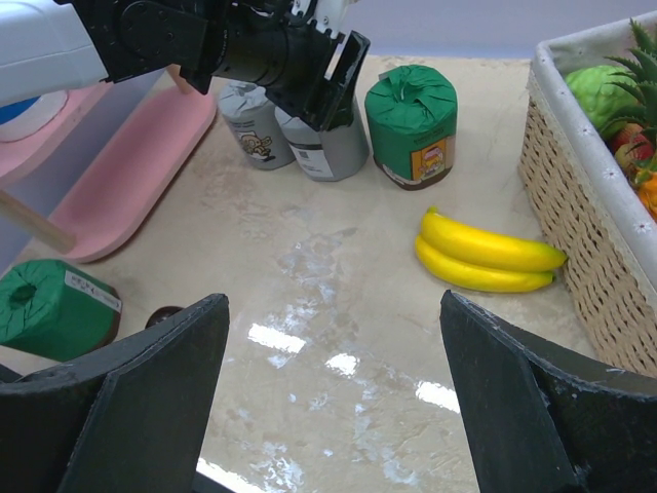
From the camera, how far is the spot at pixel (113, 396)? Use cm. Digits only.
7.4
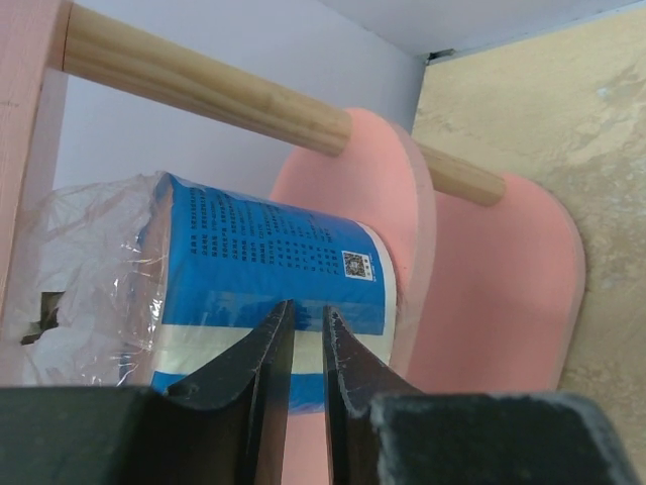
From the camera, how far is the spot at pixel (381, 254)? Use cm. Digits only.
19.0
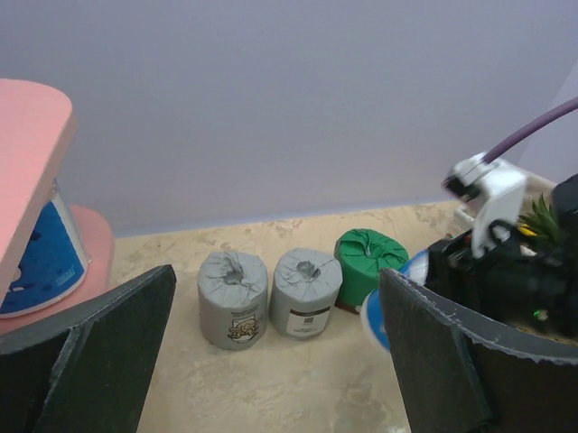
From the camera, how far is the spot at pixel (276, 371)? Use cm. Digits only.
52.5
